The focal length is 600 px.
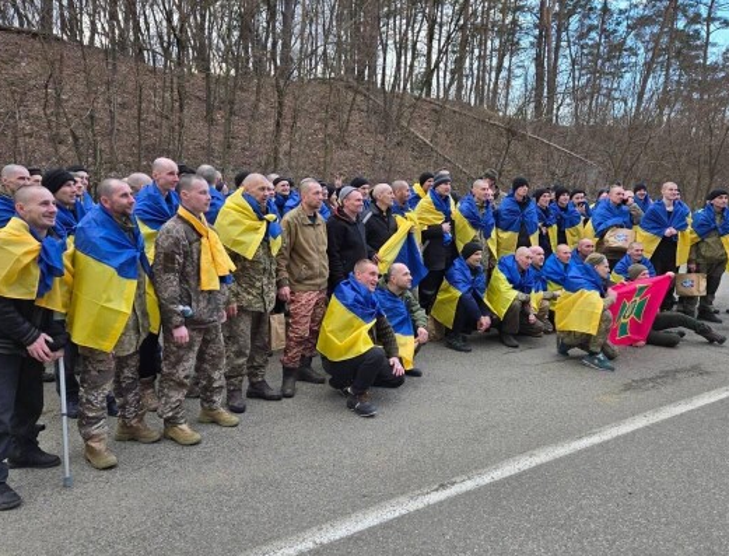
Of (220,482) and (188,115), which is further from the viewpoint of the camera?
(188,115)

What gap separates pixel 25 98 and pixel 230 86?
205 inches

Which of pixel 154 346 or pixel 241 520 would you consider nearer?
pixel 241 520

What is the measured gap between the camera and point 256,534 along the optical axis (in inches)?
131

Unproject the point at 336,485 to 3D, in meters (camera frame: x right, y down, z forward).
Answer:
(-0.18, 1.34, 3.92)

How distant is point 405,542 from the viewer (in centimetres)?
328

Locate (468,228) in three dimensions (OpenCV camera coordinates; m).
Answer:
(1.42, -0.68, 8.27)

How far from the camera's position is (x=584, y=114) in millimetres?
23332

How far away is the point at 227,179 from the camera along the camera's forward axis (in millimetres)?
14489

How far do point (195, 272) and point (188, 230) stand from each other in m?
0.32

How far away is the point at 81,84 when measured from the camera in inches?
564

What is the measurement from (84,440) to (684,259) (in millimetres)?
8743

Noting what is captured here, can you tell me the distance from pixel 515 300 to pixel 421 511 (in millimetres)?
4543

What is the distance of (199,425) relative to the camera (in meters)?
4.86

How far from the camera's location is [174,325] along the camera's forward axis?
14.3 ft

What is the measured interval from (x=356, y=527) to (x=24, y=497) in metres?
2.05

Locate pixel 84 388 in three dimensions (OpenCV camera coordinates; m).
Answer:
(-1.93, 0.76, 4.13)

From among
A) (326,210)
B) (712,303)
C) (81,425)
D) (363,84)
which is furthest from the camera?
(363,84)

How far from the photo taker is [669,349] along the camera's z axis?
7.59 m

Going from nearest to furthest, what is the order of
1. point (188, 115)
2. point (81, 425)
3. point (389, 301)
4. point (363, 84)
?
point (81, 425)
point (389, 301)
point (188, 115)
point (363, 84)

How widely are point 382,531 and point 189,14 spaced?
11487mm

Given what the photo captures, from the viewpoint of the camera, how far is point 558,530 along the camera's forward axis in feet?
11.3

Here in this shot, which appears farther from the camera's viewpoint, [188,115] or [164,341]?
[188,115]
